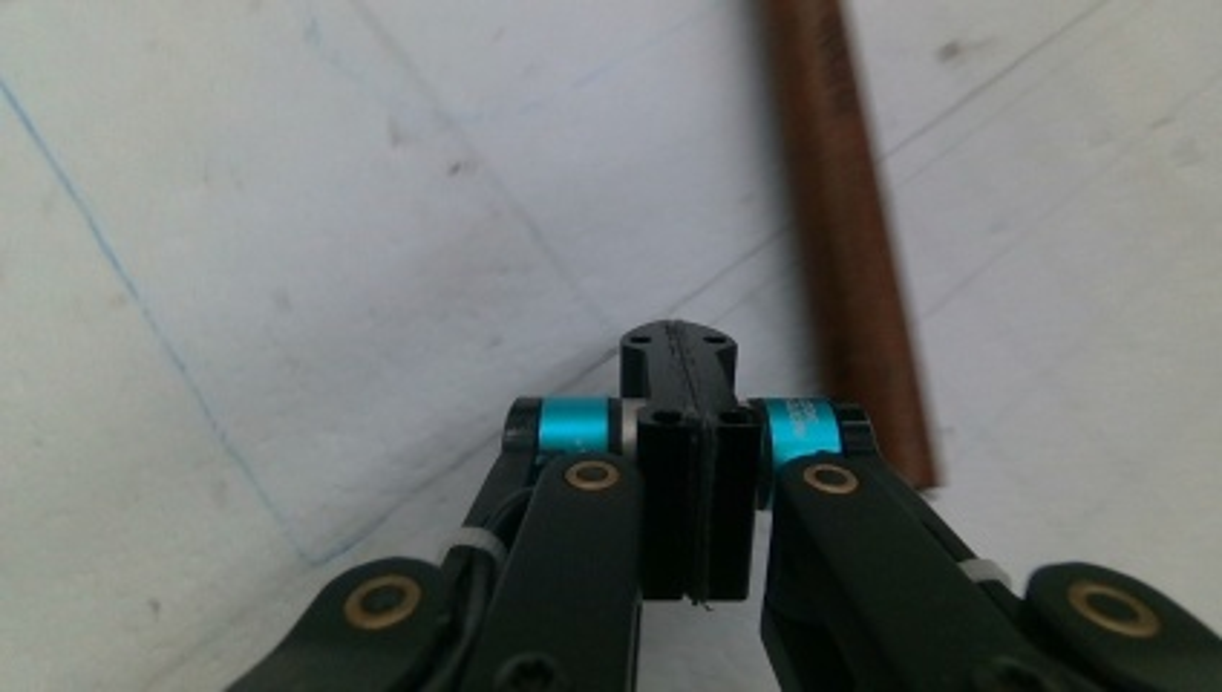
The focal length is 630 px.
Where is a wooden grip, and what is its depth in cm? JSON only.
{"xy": [868, 364], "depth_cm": 11.5}
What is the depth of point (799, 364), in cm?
11.8
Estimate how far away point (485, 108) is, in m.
0.125
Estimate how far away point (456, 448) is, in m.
0.106
